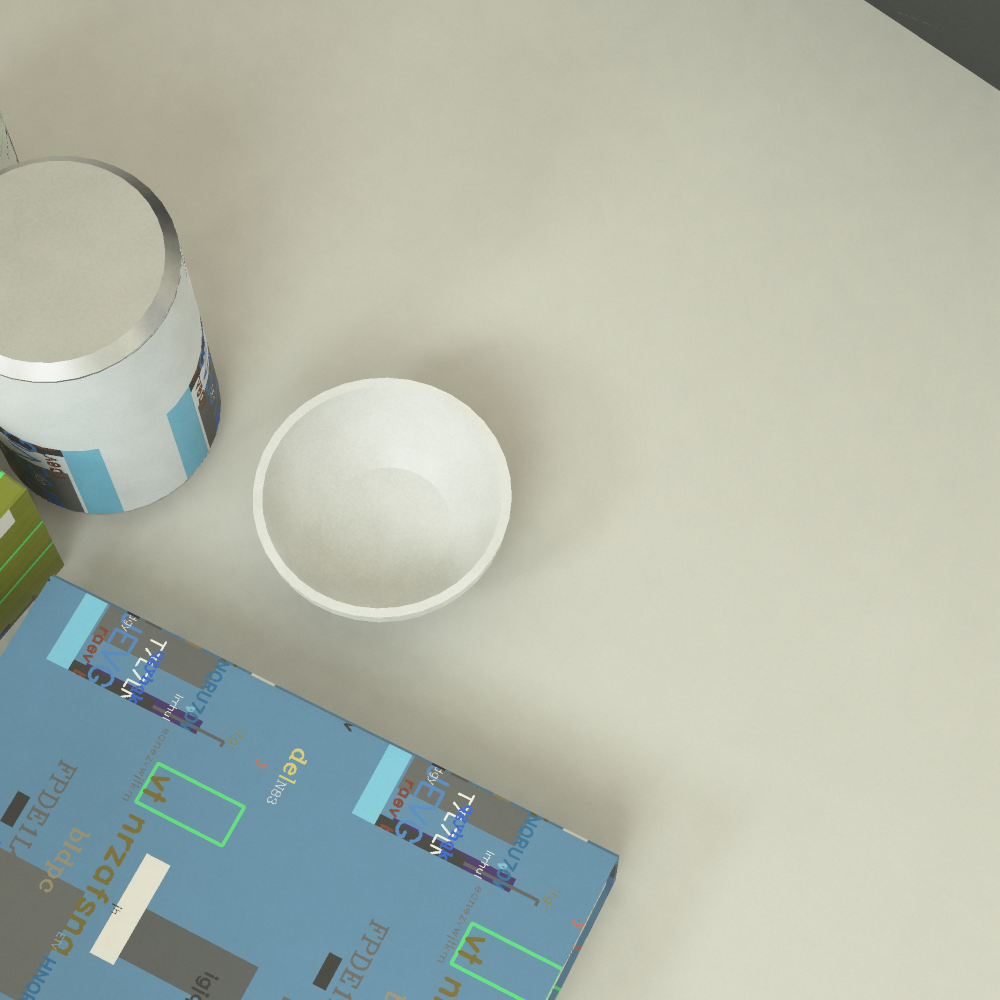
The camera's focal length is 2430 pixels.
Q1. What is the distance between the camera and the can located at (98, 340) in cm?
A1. 69.5

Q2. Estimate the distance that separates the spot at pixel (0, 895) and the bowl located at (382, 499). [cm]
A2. 17.6

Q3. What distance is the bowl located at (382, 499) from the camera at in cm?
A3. 79.1

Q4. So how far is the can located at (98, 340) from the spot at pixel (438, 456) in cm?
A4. 13.8

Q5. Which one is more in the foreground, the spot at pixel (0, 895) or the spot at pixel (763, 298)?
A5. spot at pixel (0, 895)

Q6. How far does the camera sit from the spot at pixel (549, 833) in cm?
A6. 71.9

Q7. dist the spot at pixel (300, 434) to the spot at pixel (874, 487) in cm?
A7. 18.8

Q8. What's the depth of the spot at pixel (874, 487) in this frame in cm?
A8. 79.5

